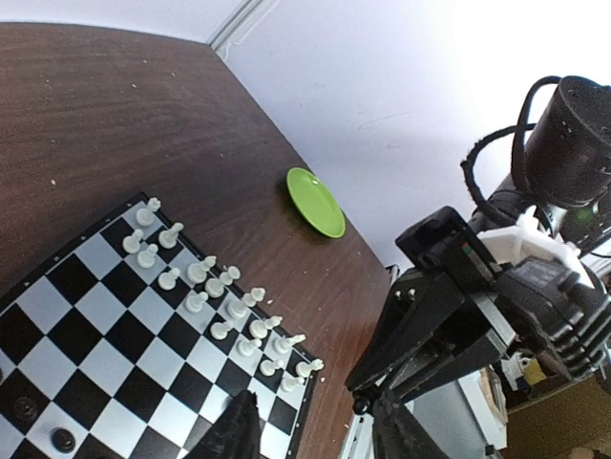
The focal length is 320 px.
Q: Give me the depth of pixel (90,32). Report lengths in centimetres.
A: It's about 34.8 cm away.
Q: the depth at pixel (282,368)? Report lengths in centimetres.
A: Somewhere near 31.2 cm.
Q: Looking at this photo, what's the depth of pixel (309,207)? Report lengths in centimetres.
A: It's roughly 58.5 cm from the lens.
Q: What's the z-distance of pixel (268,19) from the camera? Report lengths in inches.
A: The camera is 26.0 in from pixel (268,19).
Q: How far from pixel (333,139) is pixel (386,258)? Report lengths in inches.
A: ~12.2 in
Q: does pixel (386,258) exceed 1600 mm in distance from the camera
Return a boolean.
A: False
